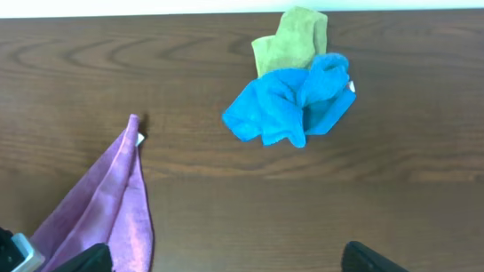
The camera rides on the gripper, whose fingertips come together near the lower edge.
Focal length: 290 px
Is the bright blue cloth seen at column 291, row 103 to the gripper's left or to its right? Tell me briefly.
My answer: right.
How big is the gap between the gripper tips and the mauve cloth seen at column 99, row 214? Tell me briefly.
I'd put it at 405 mm.
Does the TCP fall short of the bright blue cloth seen at column 291, row 103 after 800 mm along its heading?
No.
